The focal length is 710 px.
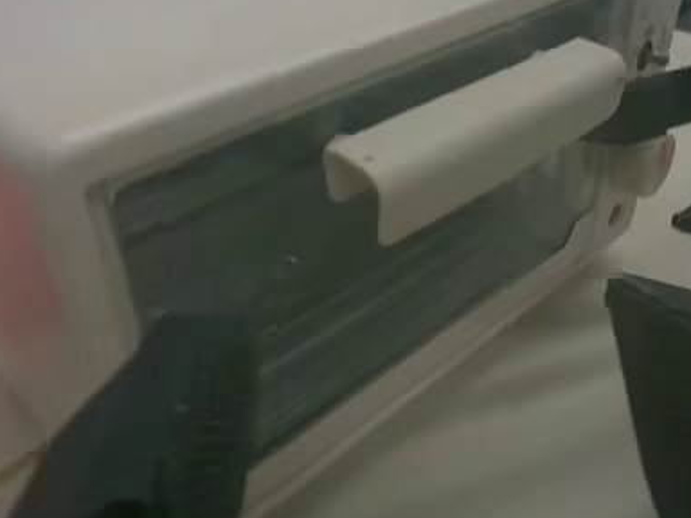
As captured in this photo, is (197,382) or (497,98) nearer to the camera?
(197,382)

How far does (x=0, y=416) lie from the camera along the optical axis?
1.079 ft

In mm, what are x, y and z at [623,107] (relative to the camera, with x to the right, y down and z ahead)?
(117, -64, 290)

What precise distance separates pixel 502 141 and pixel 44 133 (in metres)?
0.13

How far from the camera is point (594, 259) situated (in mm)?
395

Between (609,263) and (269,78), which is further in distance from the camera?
(609,263)

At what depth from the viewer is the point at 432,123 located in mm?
208

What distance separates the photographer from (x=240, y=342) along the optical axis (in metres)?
0.09

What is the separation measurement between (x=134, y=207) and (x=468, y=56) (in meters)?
0.11

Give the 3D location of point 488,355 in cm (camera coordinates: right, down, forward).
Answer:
(7.0, 4.7, 34.3)

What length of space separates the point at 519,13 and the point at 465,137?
56 millimetres

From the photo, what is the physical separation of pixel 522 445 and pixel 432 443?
0.04m

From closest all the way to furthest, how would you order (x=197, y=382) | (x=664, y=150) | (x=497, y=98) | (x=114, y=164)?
(x=197, y=382), (x=114, y=164), (x=497, y=98), (x=664, y=150)

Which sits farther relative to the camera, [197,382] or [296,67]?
[296,67]

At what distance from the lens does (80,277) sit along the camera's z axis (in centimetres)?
16.9

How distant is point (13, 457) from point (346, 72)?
23.2 centimetres

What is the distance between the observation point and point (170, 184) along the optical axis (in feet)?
0.57

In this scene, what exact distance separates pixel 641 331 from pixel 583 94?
166 mm

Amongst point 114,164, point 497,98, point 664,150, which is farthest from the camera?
point 664,150

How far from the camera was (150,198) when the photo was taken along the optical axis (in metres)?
0.17

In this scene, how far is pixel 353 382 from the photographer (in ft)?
0.91

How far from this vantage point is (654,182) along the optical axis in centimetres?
33.7

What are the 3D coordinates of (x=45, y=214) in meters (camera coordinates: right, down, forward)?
(-0.065, -0.010, 0.158)
